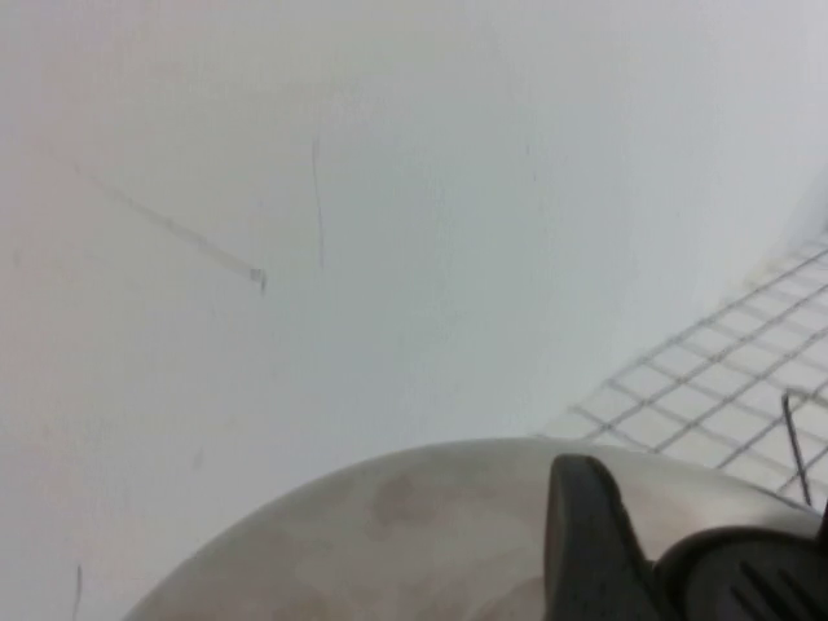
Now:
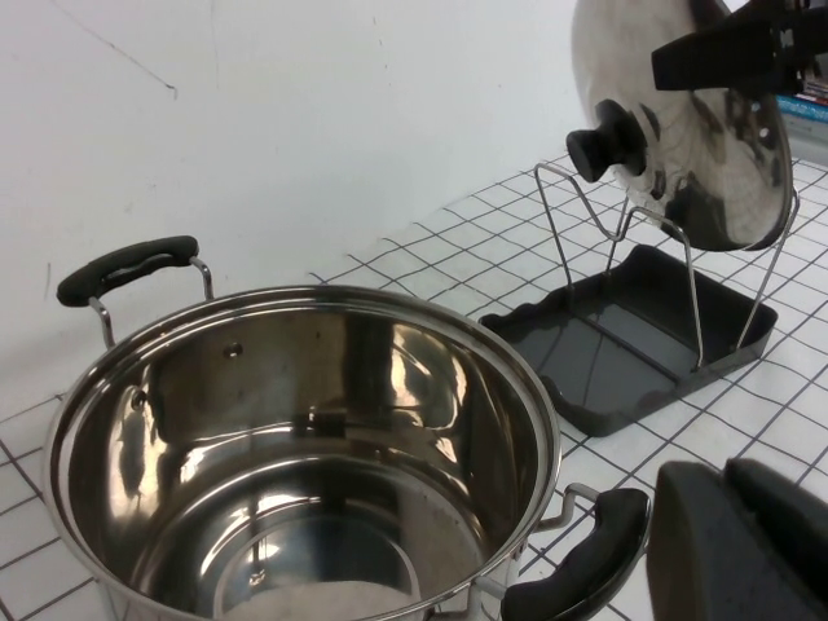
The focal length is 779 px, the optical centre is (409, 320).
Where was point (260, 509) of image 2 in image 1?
out of view
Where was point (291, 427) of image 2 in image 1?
out of view
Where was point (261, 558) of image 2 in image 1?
out of view
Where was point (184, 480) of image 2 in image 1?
out of view
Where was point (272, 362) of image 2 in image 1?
out of view
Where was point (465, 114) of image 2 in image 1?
[625, 273]
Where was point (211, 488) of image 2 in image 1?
out of view
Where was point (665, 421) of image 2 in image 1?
out of view
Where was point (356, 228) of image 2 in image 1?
[491, 429]
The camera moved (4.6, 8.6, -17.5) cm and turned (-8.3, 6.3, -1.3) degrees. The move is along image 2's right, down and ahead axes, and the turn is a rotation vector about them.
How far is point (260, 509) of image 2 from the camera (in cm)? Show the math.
In image 1: out of view, so can't triangulate
Depth ~ 46.7 cm
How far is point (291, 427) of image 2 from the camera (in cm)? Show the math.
In image 1: out of view, so can't triangulate
Depth ~ 48.3 cm
